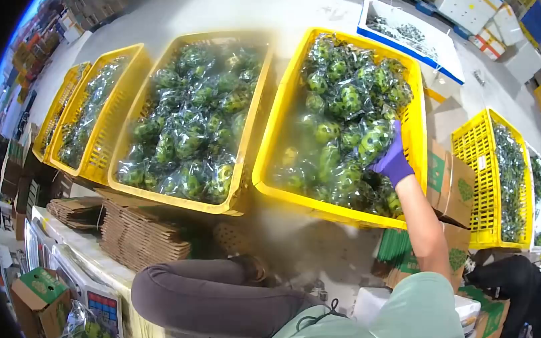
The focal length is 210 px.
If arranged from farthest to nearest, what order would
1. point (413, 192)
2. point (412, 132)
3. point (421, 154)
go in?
point (412, 132), point (421, 154), point (413, 192)

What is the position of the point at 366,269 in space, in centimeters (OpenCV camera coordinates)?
(34.0, 36.6, 61.9)

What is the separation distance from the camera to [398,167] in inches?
14.32

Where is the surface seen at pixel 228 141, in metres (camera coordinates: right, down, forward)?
(-0.111, -0.072, 0.531)

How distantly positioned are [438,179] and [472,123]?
0.431m

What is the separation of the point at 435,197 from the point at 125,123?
38.93 inches

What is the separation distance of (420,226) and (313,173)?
11.31 inches

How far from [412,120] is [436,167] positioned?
0.200 m

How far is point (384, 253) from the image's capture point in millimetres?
594

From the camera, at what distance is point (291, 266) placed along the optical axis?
0.654 m

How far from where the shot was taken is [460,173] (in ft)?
1.711

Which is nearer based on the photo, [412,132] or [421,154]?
[421,154]

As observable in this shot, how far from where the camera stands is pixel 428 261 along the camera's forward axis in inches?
9.69

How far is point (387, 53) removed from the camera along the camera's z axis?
0.546m

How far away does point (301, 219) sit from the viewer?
689 mm

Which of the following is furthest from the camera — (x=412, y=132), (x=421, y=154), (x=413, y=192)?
(x=412, y=132)

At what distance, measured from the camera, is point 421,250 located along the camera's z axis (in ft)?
0.888

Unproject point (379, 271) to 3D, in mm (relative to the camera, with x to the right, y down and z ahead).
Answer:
(369, 355, 570)

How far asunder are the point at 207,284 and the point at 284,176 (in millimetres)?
285

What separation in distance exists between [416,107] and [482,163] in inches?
17.41

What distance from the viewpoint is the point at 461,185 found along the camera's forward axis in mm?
505
